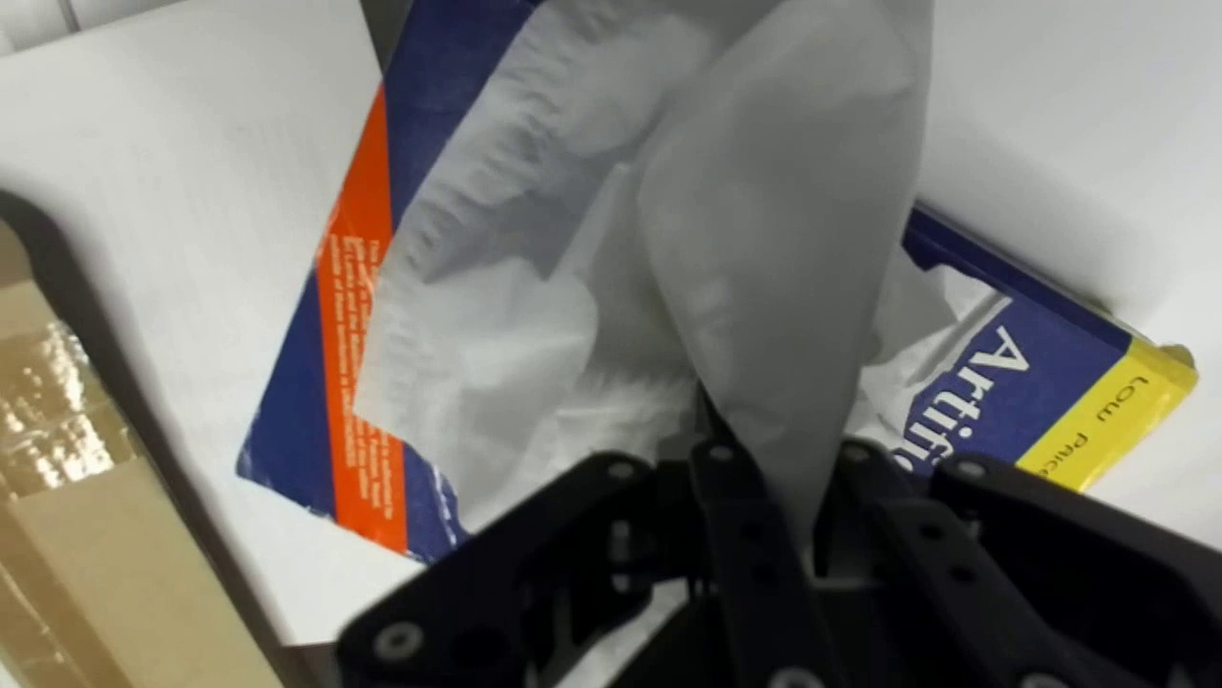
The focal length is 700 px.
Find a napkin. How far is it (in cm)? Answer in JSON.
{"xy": [782, 211], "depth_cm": 14.3}
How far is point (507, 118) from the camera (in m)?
0.180
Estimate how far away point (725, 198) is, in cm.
14.6
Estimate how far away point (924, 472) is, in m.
0.222
